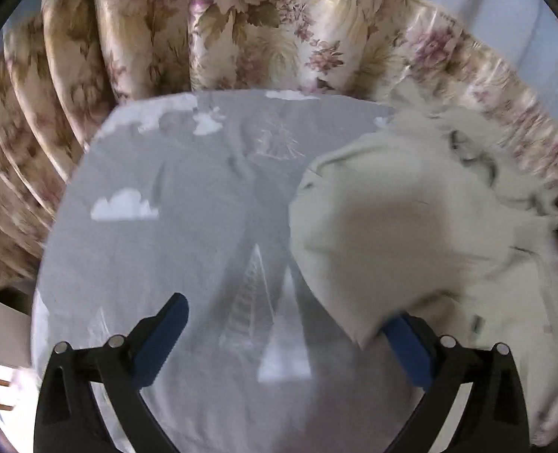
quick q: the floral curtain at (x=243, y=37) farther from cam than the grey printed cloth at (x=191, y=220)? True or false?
True.
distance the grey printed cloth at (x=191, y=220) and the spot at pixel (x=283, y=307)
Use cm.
10.5cm.
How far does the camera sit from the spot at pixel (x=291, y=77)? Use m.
0.357m.
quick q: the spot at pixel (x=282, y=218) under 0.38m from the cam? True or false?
True.
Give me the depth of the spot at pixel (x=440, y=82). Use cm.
41.7cm.
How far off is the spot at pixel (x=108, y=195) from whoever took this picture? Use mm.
189mm.
